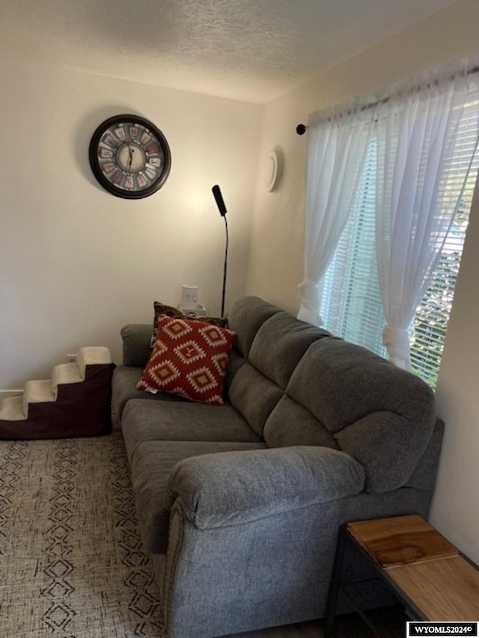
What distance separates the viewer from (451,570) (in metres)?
1.46

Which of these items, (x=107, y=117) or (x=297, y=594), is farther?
(x=107, y=117)

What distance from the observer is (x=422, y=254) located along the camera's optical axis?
1.83 meters

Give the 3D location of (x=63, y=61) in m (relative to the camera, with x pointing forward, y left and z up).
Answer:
(3.04, 1.12, 1.64)

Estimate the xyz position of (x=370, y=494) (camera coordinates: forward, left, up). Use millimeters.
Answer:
(1664, -457, -612)

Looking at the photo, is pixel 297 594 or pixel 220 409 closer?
pixel 297 594

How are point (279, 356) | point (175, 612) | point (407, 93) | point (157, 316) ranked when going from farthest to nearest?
1. point (157, 316)
2. point (279, 356)
3. point (407, 93)
4. point (175, 612)

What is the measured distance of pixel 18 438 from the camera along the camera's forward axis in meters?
2.87

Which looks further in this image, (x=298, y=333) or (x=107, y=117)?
(x=107, y=117)

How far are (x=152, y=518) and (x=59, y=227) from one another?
2390mm

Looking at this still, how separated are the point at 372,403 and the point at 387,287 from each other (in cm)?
52

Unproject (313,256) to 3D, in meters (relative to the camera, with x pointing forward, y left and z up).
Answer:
(2.66, -0.41, 0.35)

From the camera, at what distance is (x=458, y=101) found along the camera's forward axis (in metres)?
1.71

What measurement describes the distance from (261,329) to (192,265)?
1230 mm

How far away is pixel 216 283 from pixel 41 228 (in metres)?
1.35

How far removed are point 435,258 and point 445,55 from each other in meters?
0.78

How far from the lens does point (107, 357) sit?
3.03 metres

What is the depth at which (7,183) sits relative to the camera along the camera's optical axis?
3.20m

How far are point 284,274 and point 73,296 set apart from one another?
1.56 meters

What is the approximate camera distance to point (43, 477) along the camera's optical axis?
99.0 inches

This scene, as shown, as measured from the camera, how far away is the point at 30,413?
2.86 meters

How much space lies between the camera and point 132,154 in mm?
3383

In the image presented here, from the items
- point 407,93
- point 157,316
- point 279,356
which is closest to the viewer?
point 407,93
